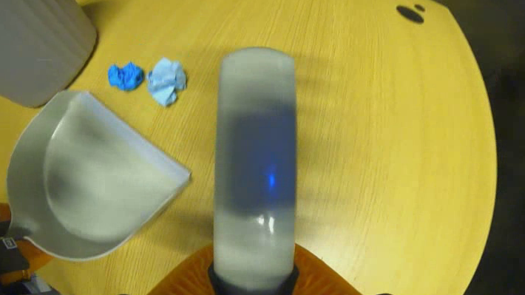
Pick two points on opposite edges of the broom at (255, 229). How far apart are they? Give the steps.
True size ≈ 3.5 cm
Endpoints: (214, 228), (294, 230)
Apparent size = sqrt((294 - 214)^2 + (230 - 228)^2) = 80 px
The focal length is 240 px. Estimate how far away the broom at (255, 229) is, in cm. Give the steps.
Depth = focal length * true size / apparent size = 240 * 3.5 / 80 = 10.5 cm
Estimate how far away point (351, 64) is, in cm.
24.1
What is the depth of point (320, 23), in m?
0.261
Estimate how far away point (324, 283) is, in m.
0.086
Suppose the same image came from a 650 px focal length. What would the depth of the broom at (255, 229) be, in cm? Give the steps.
Depth = focal length * true size / apparent size = 650 * 3.5 / 80 = 28.4 cm
